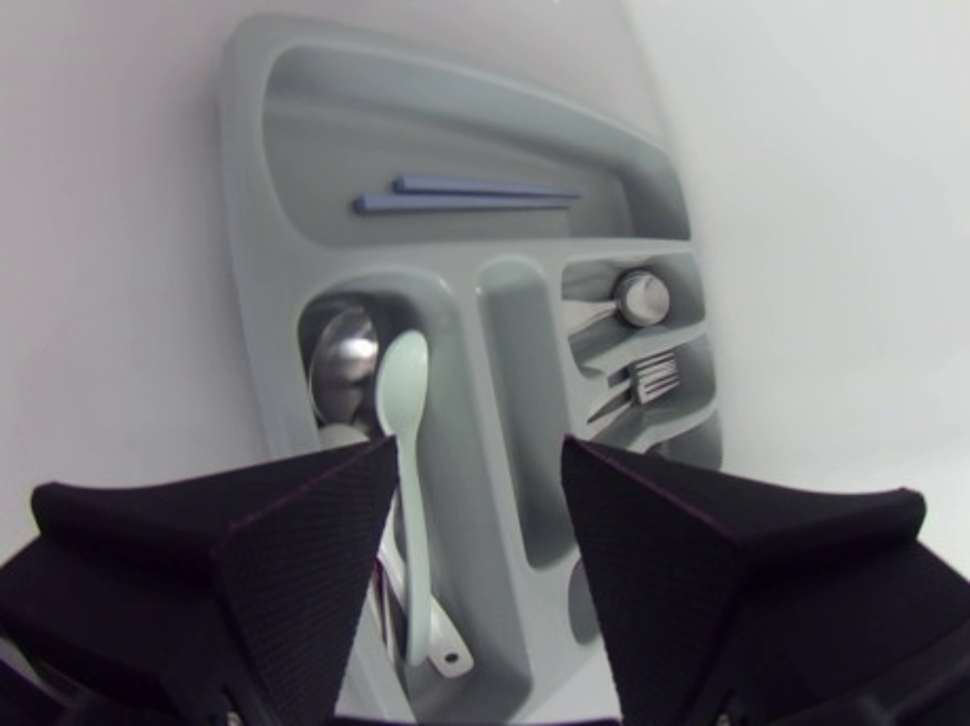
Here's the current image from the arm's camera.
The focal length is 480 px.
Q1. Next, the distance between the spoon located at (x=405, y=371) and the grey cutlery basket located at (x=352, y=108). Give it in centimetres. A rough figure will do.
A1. 11 centimetres.

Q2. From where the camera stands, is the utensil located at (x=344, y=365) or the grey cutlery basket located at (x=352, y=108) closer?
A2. The utensil.

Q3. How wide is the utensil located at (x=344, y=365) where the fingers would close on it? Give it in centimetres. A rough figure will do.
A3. 2 centimetres.

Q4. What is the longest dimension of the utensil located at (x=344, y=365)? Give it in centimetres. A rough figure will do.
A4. 4 centimetres.

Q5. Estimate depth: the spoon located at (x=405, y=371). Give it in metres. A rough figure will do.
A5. 0.16 metres.

